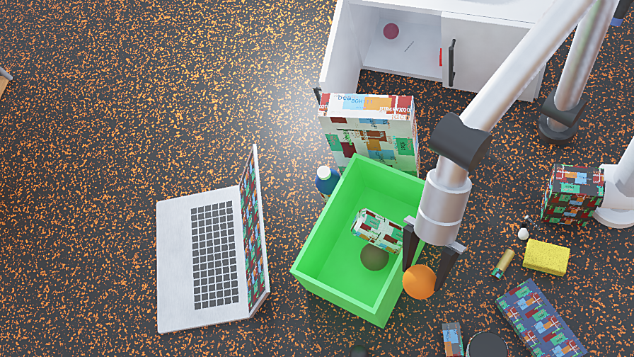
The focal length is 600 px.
(1) What is the distance between the camera and the bulb @ 523,232?
Solution: approximately 1.33 metres
(2) Could you figure out which of the jar @ 378,231 and the ball @ 390,31 is farther away?
Solution: the ball
(3) In this picture, how far from the camera is the laptop @ 211,255?
Solution: approximately 1.47 metres
(4) Could you work out the distance between the jar @ 378,231 and the spot at pixel 366,196?
Solution: approximately 0.18 metres
(5) The spot at pixel 127,241 closer than the spot at pixel 523,327?
Solution: no
